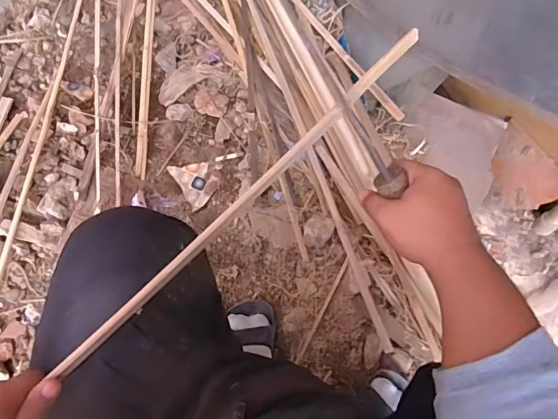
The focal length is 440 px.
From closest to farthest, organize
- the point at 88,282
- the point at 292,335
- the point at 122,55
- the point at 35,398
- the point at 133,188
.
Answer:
the point at 35,398
the point at 88,282
the point at 292,335
the point at 133,188
the point at 122,55

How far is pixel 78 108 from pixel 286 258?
0.561m

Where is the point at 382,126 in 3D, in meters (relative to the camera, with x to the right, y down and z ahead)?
(0.207, -0.169, 0.923)

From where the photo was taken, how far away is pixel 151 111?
0.951 m

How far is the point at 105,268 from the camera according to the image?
41.5cm

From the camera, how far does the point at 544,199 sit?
2.661 feet

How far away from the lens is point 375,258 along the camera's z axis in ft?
2.694

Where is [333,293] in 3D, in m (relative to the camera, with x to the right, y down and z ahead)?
(0.095, 0.150, 0.804)

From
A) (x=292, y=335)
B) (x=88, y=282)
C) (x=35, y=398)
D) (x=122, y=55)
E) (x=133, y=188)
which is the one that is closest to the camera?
(x=35, y=398)

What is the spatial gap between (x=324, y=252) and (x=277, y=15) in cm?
54.5

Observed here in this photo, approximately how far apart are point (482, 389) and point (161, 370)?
0.879 feet

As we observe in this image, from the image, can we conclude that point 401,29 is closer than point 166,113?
Yes

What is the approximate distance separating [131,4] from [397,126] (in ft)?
2.140

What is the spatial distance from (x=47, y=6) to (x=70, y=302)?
37.39 inches

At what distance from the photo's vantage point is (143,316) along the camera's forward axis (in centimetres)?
41.2

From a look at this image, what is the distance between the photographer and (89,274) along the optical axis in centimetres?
41.8

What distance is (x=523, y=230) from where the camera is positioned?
2.783 feet

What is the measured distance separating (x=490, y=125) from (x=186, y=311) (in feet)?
2.019

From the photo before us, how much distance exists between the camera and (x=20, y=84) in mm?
960

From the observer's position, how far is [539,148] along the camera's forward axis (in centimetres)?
78.9

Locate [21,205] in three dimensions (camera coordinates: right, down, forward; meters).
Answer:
(-0.505, -0.007, 0.822)

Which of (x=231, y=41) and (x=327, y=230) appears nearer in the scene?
(x=327, y=230)
